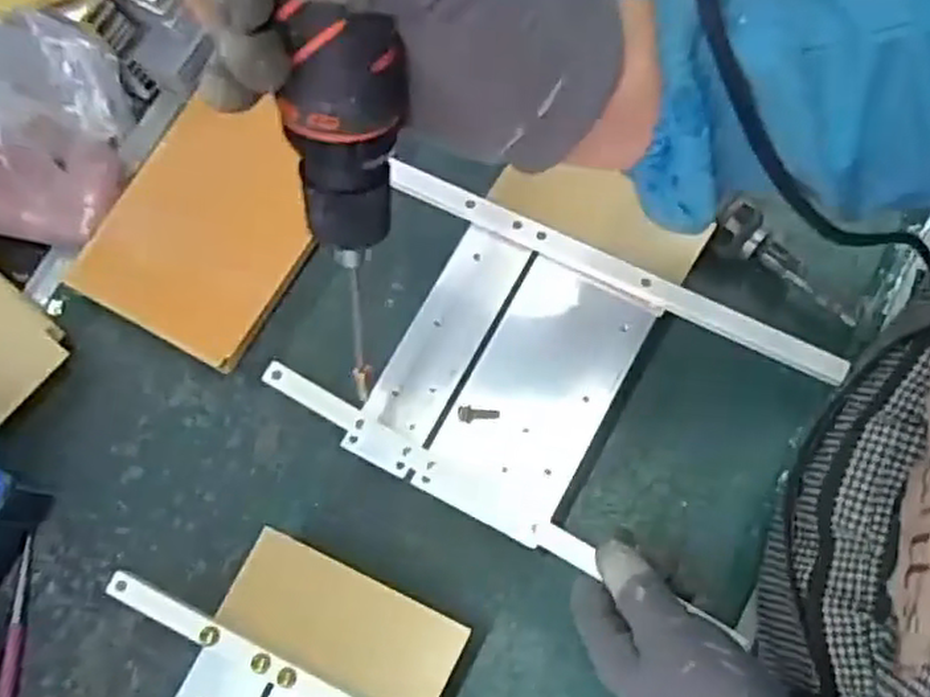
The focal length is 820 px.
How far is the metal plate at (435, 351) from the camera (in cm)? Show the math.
Endpoints: (493, 236), (373, 442)
Real span ≈ 13.2 cm
Span in pixels = sqrt((493 - 373)^2 + (442 - 236)^2) = 238 px
Distance = focal length * real span / span in pixels = 820 * 13.2 / 238 = 45.5 cm
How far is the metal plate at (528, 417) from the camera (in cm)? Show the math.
Endpoints: (634, 303), (509, 533)
Real span ≈ 14.4 cm
Span in pixels = sqrt((634 - 509)^2 + (533 - 303)^2) = 262 px
Distance = focal length * real span / span in pixels = 820 * 14.4 / 262 = 45.1 cm
